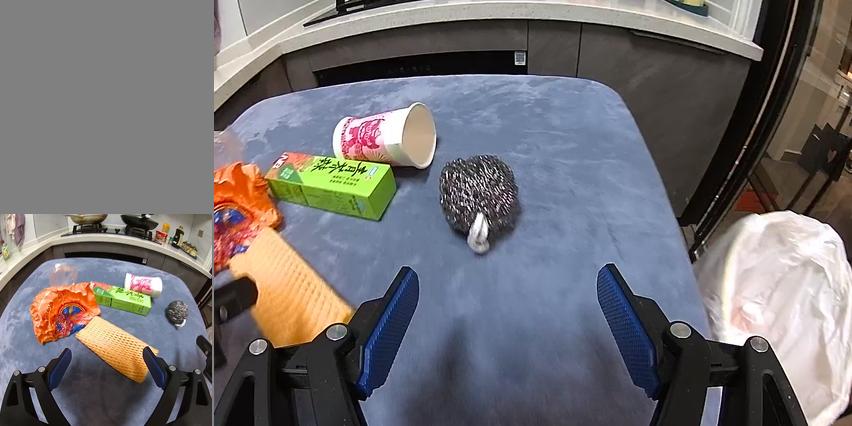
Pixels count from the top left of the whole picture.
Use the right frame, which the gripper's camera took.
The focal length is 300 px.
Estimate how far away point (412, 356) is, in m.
0.160
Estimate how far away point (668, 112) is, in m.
0.711
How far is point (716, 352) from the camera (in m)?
0.065
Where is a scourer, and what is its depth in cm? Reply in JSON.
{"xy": [480, 194], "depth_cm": 19.4}
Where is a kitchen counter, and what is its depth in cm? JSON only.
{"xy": [506, 11], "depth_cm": 54.9}
